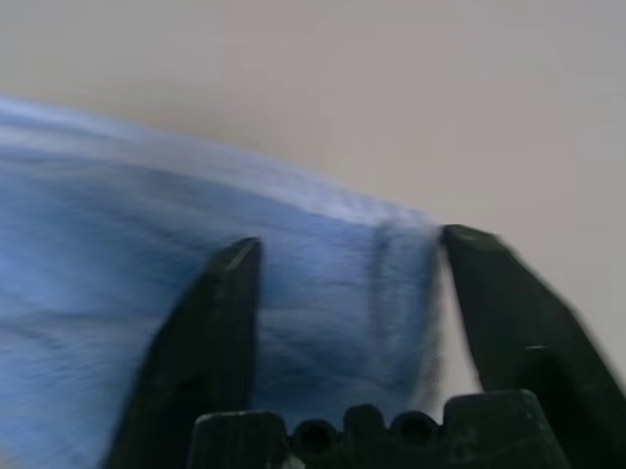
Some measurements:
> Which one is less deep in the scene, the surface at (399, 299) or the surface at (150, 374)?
I'd say the surface at (150, 374).
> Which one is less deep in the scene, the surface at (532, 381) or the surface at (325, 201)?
I'd say the surface at (532, 381).
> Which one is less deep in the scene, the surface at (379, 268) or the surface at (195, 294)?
I'd say the surface at (195, 294).
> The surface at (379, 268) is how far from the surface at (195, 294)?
Approximately 57mm.
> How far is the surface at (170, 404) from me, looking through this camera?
About 74mm from the camera.
